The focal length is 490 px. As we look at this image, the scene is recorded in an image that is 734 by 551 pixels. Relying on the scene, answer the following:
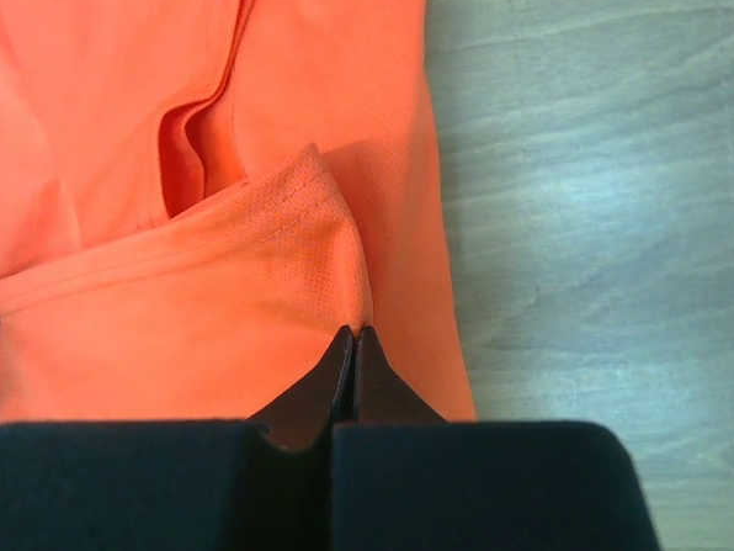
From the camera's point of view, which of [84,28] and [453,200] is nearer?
[453,200]

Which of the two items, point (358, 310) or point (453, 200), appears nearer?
point (358, 310)

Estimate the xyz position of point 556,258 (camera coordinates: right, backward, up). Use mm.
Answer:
(75, -189, 7)

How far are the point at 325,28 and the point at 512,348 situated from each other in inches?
5.78

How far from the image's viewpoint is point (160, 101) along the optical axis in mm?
211

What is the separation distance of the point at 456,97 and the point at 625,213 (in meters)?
0.079

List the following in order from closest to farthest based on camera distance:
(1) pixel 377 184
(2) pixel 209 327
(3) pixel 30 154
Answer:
1. (1) pixel 377 184
2. (2) pixel 209 327
3. (3) pixel 30 154

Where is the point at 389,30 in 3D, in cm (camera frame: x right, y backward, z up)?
(0.8, -17.6, 9.0)

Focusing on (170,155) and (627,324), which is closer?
(627,324)

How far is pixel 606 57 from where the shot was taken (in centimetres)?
17.5

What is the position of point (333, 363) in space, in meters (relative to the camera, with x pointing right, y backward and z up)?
(-0.008, -0.113, -0.020)

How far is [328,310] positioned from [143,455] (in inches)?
4.89

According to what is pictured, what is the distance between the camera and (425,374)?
7.28 inches

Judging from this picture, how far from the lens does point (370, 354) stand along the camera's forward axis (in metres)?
0.119

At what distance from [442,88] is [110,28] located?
0.149m

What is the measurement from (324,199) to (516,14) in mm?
110

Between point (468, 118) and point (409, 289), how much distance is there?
0.072 metres

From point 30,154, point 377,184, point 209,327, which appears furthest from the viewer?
point 30,154

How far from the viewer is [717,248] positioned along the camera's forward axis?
17.5 centimetres

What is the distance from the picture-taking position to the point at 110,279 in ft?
0.724

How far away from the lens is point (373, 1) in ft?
0.583

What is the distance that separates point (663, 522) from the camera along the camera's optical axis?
0.636 feet

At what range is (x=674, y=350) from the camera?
18.4 cm
